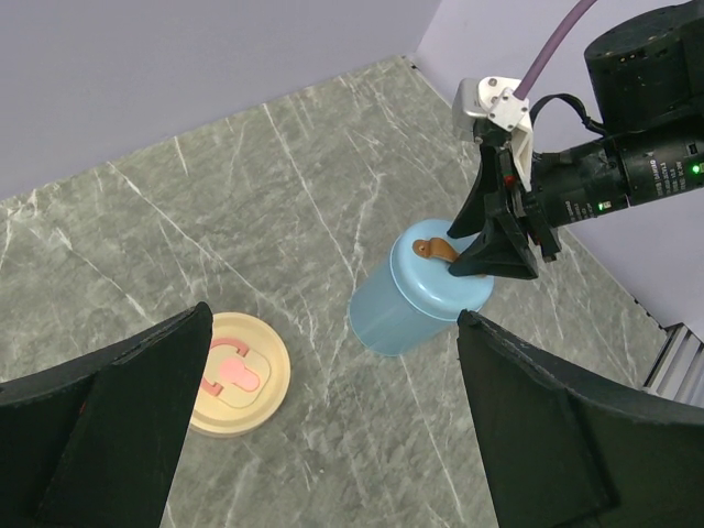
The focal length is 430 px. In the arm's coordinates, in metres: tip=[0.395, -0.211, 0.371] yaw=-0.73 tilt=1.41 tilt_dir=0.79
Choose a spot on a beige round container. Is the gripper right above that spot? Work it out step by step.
Beige round container: pixel (248, 367)
Going straight down, the gripper lands at: (237, 446)
Offset right in the picture ≈ -0.004 m
Offset up in the picture ≈ 0.063 m
Picture right, in the arm's axes = (cos(yaw), sin(yaw)) = (cos(-0.73), sin(-0.73)) = (0.745, -0.667)
Picture up, in the arm's axes = (-sin(yaw), cos(yaw)) = (0.667, 0.745)
Move = offset right × picture right + offset up × picture up = -0.004 × (0.745, -0.667) + 0.063 × (0.667, 0.745) = (0.039, 0.050) m
Goal = tip + move = (0.395, -0.211) + (0.039, 0.050) = (0.434, -0.161) m
Distance to move = √(0.039² + 0.050²) = 0.063 m
Lined up (within 0.02 m)? 0.063 ≥ 0.02, so no
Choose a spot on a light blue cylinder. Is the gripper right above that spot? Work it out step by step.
Light blue cylinder: pixel (411, 297)
Going straight down, the gripper lands at: (237, 446)
Offset right in the picture ≈ 0.133 m
Offset up in the picture ≈ 0.124 m
Picture right, in the arm's axes = (cos(yaw), sin(yaw)) = (cos(-0.73), sin(-0.73)) = (0.745, -0.667)
Picture up, in the arm's axes = (-sin(yaw), cos(yaw)) = (0.667, 0.745)
Move = offset right × picture right + offset up × picture up = 0.133 × (0.745, -0.667) + 0.124 × (0.667, 0.745) = (0.182, 0.004) m
Goal = tip + move = (0.395, -0.211) + (0.182, 0.004) = (0.577, -0.207) m
Distance to move = √(0.182² + 0.004²) = 0.182 m
Lined up (within 0.02 m)? 0.182 ≥ 0.02, so no
